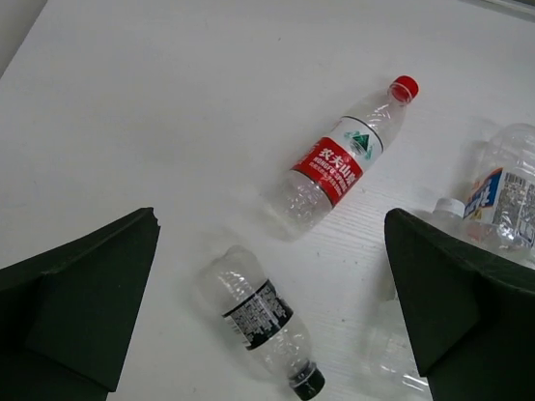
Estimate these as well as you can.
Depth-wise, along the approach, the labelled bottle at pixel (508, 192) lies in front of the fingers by 6.1 inches.
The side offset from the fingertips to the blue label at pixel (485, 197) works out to 8.9 inches to the right.
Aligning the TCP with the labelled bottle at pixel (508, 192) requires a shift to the right.
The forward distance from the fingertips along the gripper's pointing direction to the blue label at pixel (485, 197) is 6.1 inches.
